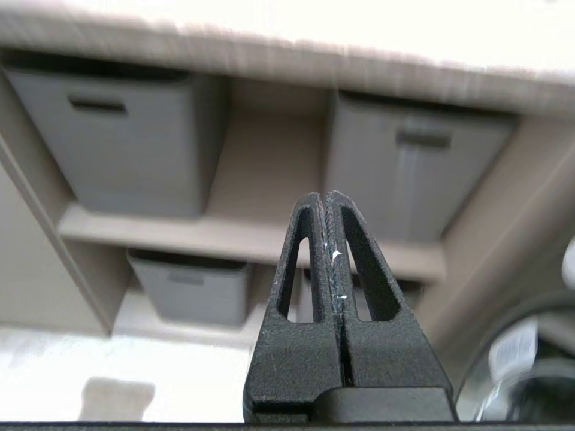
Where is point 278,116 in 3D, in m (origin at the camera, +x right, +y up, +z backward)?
(-0.024, 0.253, -0.991)

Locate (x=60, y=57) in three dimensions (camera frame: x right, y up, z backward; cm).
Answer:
(-30.6, 21.4, -52.1)

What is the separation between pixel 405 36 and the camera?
37.1cm

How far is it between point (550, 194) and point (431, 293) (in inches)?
13.98

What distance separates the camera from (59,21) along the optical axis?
355 mm

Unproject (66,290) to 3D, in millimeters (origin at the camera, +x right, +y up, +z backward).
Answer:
(-478, -161, -835)

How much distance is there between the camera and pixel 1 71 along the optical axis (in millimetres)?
527

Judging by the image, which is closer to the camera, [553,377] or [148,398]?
[553,377]

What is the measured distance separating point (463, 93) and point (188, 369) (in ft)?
3.002

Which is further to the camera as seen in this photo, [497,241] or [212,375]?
[212,375]

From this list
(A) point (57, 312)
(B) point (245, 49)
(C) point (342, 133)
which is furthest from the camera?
(A) point (57, 312)

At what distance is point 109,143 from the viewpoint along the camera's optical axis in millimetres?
580

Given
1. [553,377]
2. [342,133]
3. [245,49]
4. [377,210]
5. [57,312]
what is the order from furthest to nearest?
[57,312] → [377,210] → [342,133] → [553,377] → [245,49]

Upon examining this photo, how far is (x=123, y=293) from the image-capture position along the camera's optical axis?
3.462 ft

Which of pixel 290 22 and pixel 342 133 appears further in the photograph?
pixel 342 133

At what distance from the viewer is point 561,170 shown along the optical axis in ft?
1.424

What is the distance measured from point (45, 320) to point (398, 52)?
1036 mm

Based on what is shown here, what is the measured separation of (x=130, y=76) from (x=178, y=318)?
2.202ft

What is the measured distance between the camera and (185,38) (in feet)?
1.173

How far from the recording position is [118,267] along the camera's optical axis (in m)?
0.996

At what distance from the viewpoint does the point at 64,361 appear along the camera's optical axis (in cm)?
98.0

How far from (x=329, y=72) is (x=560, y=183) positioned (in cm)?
30.3

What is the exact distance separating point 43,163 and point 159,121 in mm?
248
